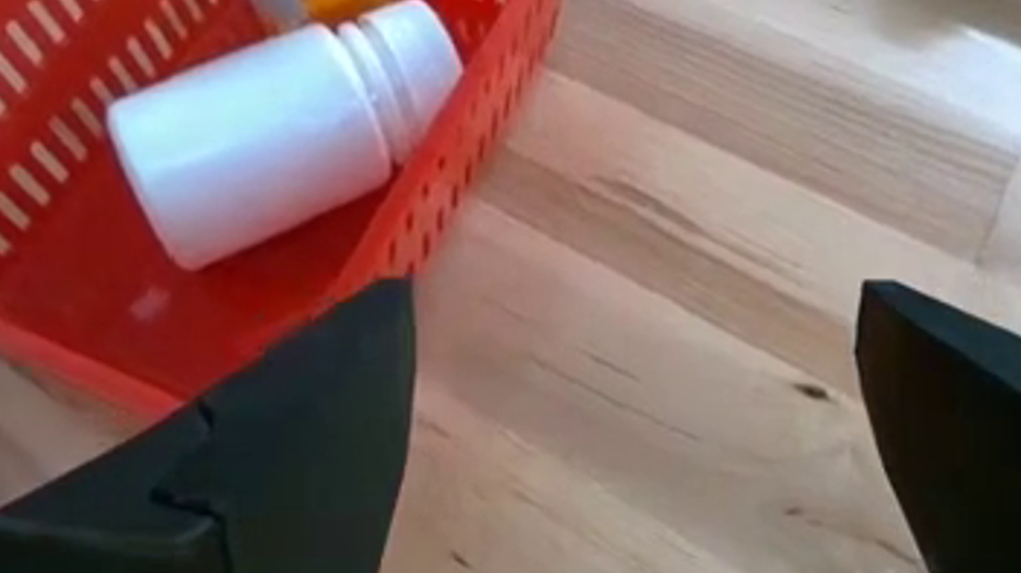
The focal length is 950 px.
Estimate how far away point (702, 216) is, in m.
0.227
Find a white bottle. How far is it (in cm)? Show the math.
Pixel: (283, 126)
Edges: (138, 194), (455, 55)
Apparent size = sqrt((455 - 138)^2 + (194 - 55)^2) = 346 px
Physical size: about 7.1 cm
Depth = focal length * physical size / apparent size = 950 * 7.1 / 346 = 19.5 cm
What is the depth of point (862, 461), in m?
0.193
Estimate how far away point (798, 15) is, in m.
0.263
